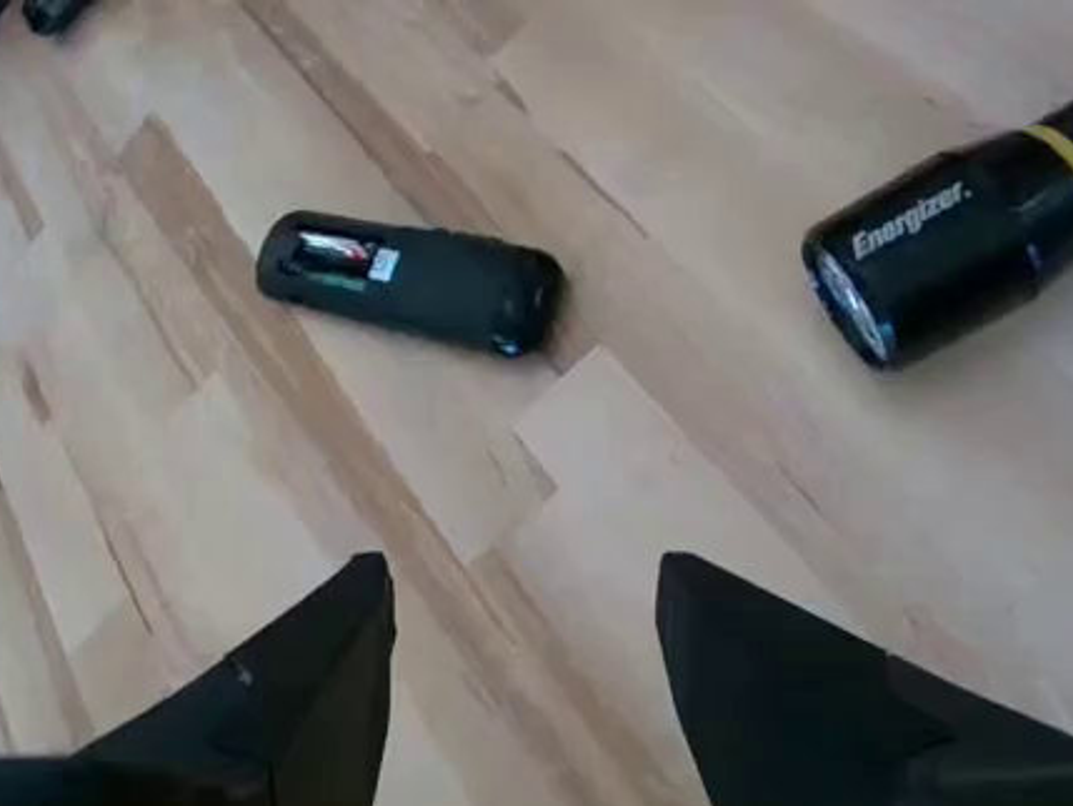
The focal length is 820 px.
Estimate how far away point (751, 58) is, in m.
0.286
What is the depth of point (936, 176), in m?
0.207
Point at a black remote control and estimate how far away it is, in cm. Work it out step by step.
Position in the image: (458, 289)
Opposite edges: (396, 329), (422, 227)
Size in pixels = √((422 − 396)² + (329 − 227)²) = 105 px
True size ≈ 4.0 cm
Depth = focal length × true size ÷ size in pixels = 820 × 4.0 ÷ 105 = 31.2 cm
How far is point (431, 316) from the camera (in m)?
0.300
